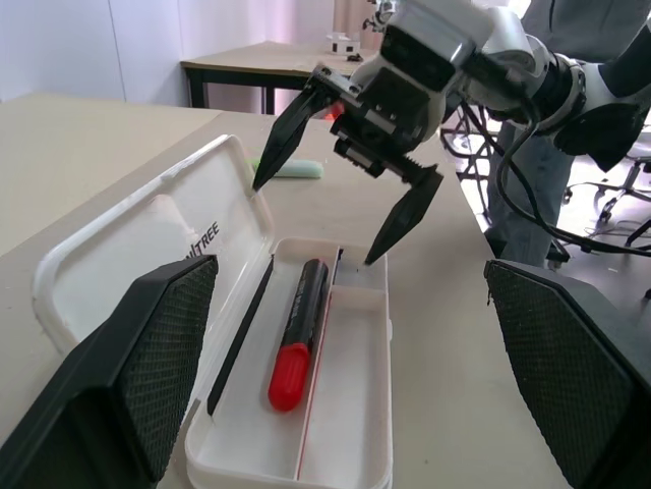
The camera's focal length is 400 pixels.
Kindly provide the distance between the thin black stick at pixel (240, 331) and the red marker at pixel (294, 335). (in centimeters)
Around 3 centimeters.

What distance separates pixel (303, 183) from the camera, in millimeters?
About 462 millimeters.

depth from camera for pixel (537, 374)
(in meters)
It's 0.08 meters away.

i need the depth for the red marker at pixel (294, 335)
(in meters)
Looks like 0.22 meters.

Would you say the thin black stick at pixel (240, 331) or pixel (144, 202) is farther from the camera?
The thin black stick at pixel (240, 331) sits farther back.

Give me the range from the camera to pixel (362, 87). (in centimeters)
About 24 centimeters from the camera.

